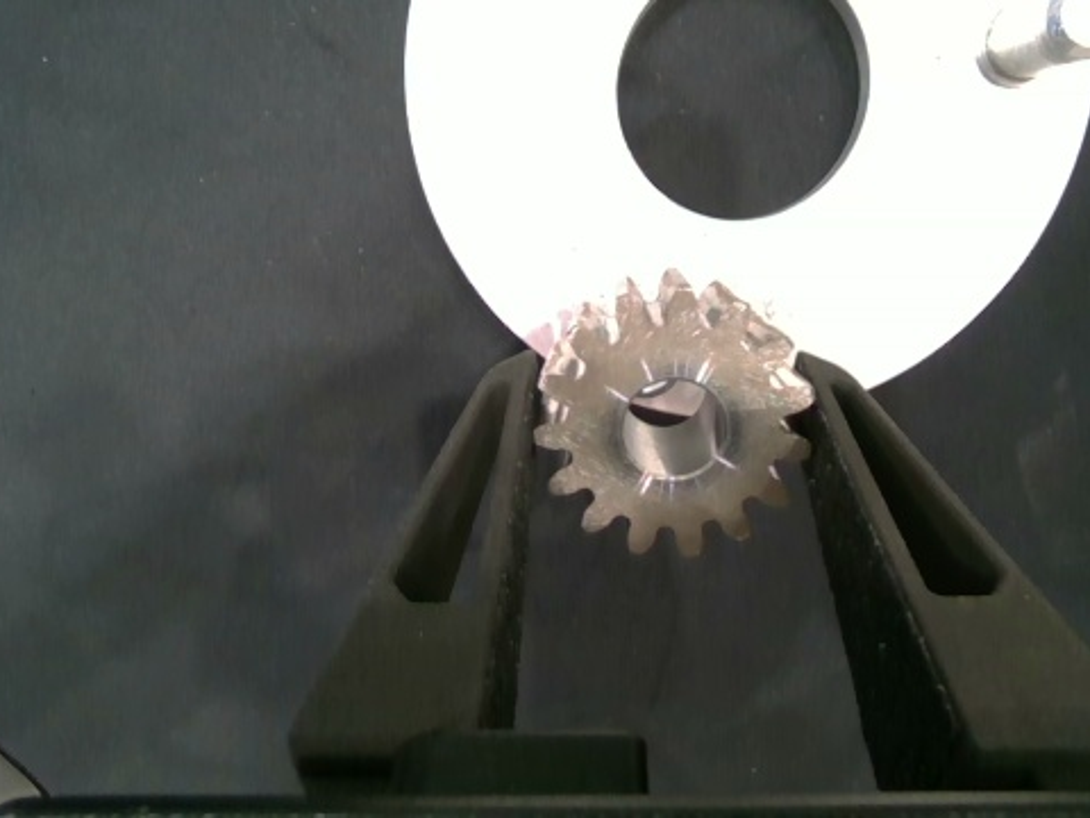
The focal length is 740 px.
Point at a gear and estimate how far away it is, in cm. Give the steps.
Position in the image: (671, 432)
Opposite edges: (665, 528), (685, 281)
Apparent span = √((685 - 665)² + (528 - 281)²) = 248 px
Actual span ≈ 3.7 cm
Distance from the camera = focal length × actual span / apparent span = 740 × 3.7 / 248 = 11.0 cm
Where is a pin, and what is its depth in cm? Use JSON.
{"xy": [1041, 37], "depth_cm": 12.2}
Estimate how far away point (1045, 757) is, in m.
0.062
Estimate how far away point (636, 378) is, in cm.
10.5
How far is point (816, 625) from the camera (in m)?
0.185
